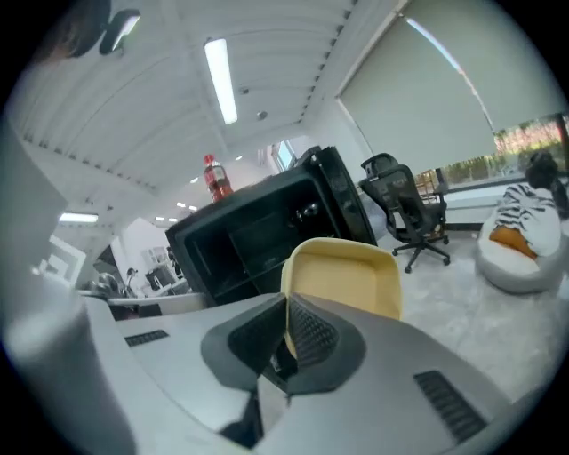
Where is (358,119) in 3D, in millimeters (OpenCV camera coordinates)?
(1194, -1790, 1712)

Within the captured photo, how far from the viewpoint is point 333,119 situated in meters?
2.014

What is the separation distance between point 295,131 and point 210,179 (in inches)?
131.44

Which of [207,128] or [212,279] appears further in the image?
[207,128]

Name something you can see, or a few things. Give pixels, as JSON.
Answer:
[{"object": "yellow container", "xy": [346, 275]}, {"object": "fridge", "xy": [259, 234]}]

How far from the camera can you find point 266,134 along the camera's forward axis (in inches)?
104.43

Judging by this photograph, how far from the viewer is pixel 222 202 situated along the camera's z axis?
0.256 m

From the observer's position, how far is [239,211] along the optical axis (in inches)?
11.11

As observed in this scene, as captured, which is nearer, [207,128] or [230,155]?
[207,128]

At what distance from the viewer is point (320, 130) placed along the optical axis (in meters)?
2.469

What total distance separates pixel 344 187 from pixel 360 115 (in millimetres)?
2475

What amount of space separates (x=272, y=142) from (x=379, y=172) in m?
2.626

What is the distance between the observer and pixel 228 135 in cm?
220.9

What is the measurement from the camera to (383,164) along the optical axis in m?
0.810

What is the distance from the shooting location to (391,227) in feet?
3.478

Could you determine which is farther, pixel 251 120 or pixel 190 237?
pixel 251 120

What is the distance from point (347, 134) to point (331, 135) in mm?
429

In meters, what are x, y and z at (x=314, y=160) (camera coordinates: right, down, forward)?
(0.060, -0.146, 0.273)
